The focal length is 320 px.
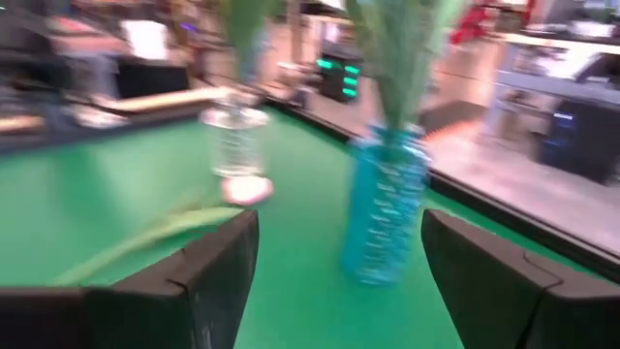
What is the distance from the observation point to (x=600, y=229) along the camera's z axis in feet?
5.756

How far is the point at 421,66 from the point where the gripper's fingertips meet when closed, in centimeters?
13.1

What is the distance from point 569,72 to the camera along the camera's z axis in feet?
7.812

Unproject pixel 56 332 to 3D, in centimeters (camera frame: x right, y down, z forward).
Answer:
(-2.8, 1.8, 3.5)

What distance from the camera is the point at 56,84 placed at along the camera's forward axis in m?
0.443

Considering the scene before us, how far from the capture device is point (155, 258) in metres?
0.289

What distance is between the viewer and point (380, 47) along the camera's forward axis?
0.605 feet

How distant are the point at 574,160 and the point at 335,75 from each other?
2.244 meters

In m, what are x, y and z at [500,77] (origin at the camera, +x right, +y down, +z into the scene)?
(1.713, -0.843, 2.749)

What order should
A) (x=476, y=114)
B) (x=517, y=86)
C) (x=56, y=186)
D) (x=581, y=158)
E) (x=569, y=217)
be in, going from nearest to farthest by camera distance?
(x=56, y=186)
(x=569, y=217)
(x=581, y=158)
(x=517, y=86)
(x=476, y=114)

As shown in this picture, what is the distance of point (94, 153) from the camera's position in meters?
0.467

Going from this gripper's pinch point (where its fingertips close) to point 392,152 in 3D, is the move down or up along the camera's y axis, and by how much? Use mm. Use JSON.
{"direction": "up", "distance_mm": 32}

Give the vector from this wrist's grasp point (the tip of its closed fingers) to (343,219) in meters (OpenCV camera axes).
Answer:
(0.030, 0.034, 0.238)

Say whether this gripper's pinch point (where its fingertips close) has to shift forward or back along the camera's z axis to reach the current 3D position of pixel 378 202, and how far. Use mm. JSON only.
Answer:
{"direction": "forward", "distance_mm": 121}

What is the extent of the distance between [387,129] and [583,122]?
2814 mm

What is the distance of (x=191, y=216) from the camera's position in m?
0.343

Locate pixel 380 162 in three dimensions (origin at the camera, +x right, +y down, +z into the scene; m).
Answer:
(0.052, -0.007, 0.222)

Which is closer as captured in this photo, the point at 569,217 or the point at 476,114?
the point at 569,217

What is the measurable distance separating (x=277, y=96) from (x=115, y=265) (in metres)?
0.457

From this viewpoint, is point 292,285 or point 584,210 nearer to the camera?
point 292,285

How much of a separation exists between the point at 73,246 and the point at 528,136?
3201 millimetres

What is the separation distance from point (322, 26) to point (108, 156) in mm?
3275

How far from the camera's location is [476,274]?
0.255 feet

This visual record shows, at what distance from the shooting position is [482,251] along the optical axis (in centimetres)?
7.5

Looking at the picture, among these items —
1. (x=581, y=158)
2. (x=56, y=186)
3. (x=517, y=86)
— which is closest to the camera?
(x=56, y=186)

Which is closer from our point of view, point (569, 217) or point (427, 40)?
point (427, 40)

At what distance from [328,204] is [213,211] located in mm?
132
